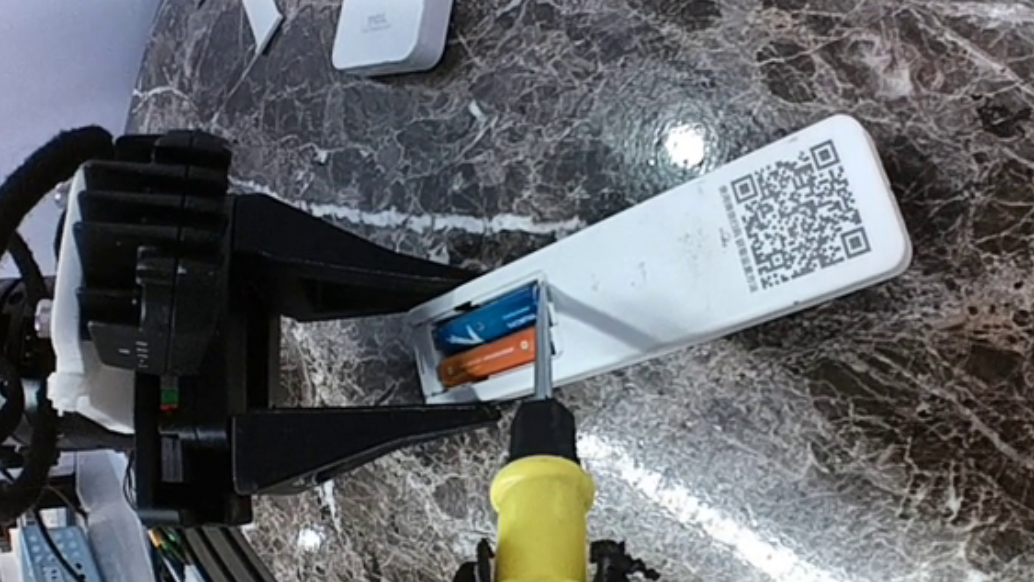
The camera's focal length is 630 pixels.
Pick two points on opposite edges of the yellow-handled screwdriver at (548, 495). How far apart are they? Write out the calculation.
Physical size ≈ 1.8 cm
Endpoints: (491, 495), (592, 495)
Size in the image = 592 − 491 = 101 px
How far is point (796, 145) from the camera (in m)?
0.127
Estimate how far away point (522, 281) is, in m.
0.172
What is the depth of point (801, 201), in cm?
12.6
